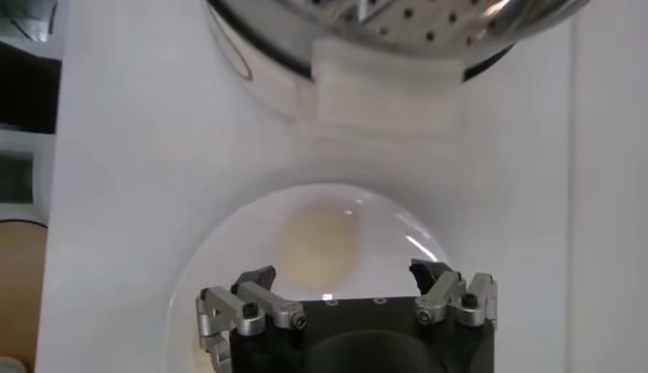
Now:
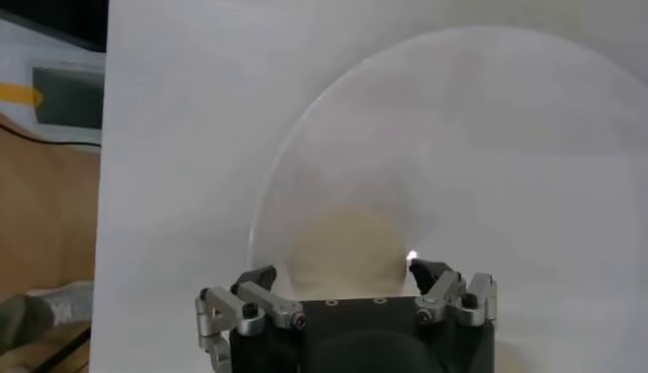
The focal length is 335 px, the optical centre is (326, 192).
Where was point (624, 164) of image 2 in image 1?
[412, 255]
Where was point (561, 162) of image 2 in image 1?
[374, 256]
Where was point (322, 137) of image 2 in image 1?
[212, 254]
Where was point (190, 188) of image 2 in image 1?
[117, 293]
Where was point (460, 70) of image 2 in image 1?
[303, 204]
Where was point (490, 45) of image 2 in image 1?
[321, 188]
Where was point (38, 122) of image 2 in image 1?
out of view
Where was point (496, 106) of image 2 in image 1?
[329, 225]
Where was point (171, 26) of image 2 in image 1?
[102, 181]
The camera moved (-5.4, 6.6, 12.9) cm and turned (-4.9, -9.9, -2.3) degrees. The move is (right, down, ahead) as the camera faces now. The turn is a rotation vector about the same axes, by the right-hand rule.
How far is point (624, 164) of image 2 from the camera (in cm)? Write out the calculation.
Same point in image 1: (412, 255)
Lens distortion: small
With the camera's turn undone = (412, 255) rotated by (4.9, 9.9, 2.3) degrees = (473, 233)
Shift in x = 473 - 624 = -151 px
Pixels from centre = 473 - 326 = 147 px
Depth = (focal length * move right - pixels from centre * move ahead) / shift = (335 * (-5.4) - 147 * 12.9) / (-151) = (-1809 - 1896.3) / (-151) = -3705.3 / (-151) = 24.5 cm
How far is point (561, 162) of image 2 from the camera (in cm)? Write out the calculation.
Same point in image 1: (374, 256)
Lens distortion: small
With the camera's turn undone = (374, 256) rotated by (4.9, 9.9, 2.3) degrees = (432, 232)
Shift in x = 432 - 561 = -129 px
Pixels from centre = 432 - 326 = 106 px
Depth = (focal length * move right - pixels from centre * move ahead) / shift = (335 * (-5.4) - 106 * 12.9) / (-129) = (-1809 - 1367.4) / (-129) = -3176.4 / (-129) = 24.6 cm
